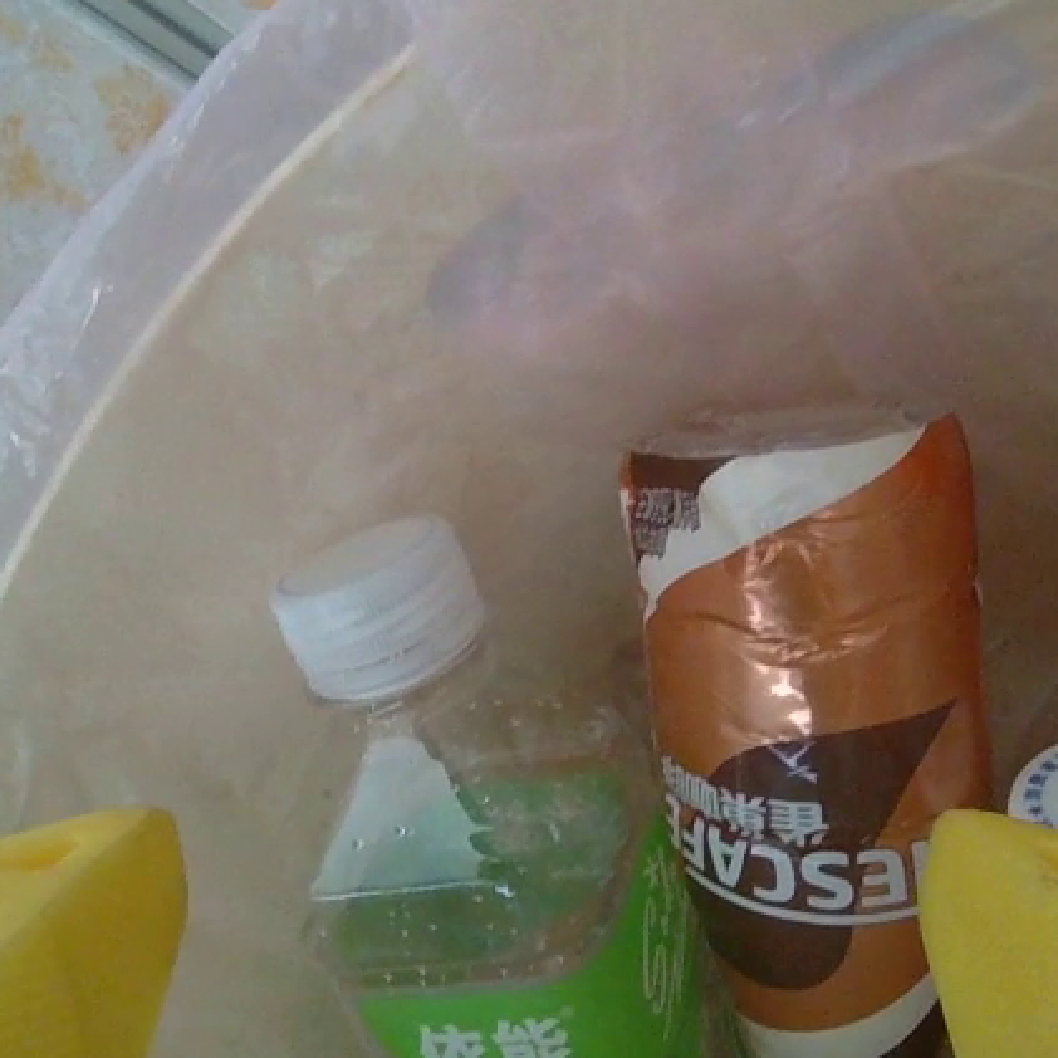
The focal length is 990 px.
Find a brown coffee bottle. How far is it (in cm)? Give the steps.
Pixel: (818, 722)
Edges: (662, 768), (988, 750)
Size in pixels = √((988 - 662)² + (768 - 750)²) = 326 px
Real size ≈ 5.2 cm
Distance from the camera = focal length × real size / size in pixels = 990 × 5.2 / 326 = 15.8 cm
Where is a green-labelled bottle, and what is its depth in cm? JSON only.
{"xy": [468, 898], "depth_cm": 15.4}
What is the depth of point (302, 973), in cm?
18.1
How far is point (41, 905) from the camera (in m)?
0.069
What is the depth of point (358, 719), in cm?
17.0
